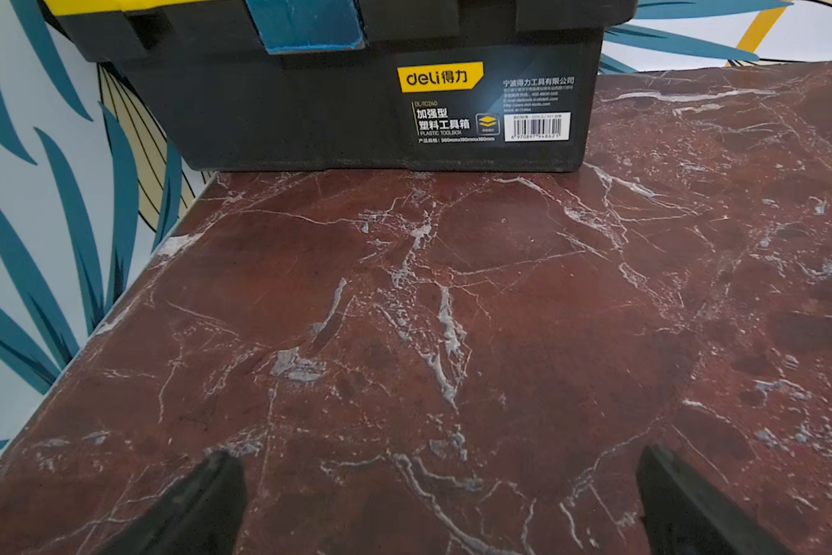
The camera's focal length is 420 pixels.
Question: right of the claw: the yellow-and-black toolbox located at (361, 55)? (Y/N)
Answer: N.

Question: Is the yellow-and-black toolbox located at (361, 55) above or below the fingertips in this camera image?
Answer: The yellow-and-black toolbox located at (361, 55) appears above the fingertips in the camera image.

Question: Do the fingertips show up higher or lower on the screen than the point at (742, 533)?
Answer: The fingertips are higher in the 2D image.

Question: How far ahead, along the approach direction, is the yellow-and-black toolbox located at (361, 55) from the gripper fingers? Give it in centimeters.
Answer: Looks like 21.3cm.

